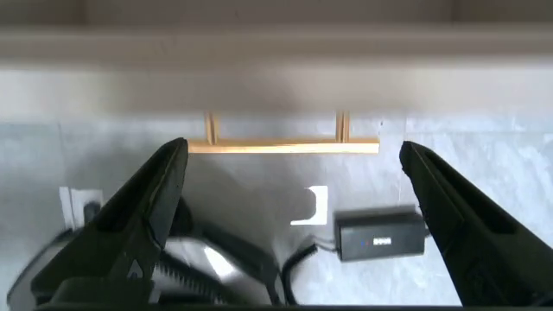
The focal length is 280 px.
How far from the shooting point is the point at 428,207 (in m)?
0.103

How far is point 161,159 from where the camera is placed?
0.332 feet

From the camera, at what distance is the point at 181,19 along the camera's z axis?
0.859 ft
